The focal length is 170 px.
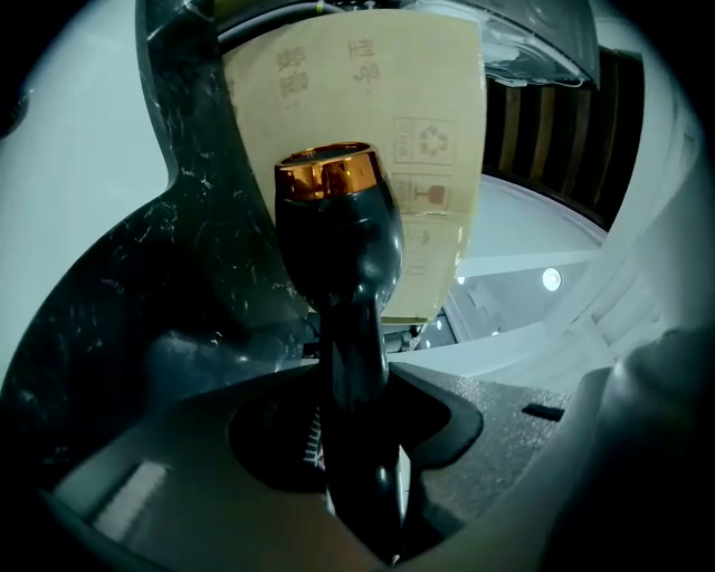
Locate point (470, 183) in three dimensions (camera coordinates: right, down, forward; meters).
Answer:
(0.138, -0.121, 0.165)

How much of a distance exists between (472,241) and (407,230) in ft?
2.021

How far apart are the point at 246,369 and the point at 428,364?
49.59 inches

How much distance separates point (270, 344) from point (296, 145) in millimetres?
248

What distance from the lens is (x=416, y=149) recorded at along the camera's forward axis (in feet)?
0.496

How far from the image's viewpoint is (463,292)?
3297 millimetres

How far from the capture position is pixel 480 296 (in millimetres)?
2974

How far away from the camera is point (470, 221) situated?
0.647ft

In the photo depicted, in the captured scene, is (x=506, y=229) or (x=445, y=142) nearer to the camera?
(x=445, y=142)

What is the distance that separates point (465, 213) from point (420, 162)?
0.295ft

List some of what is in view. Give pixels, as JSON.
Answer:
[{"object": "hair dryer", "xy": [335, 240]}]

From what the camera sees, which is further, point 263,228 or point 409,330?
point 409,330

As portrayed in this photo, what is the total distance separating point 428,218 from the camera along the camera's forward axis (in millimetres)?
205

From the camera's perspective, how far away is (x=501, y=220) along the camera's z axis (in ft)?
2.574

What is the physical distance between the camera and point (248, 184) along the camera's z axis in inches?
6.78

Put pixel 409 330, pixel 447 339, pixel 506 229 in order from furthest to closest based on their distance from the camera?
pixel 447 339
pixel 409 330
pixel 506 229

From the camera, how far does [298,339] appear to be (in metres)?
0.280

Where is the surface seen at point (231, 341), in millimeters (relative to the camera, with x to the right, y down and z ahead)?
(-119, 55, 133)
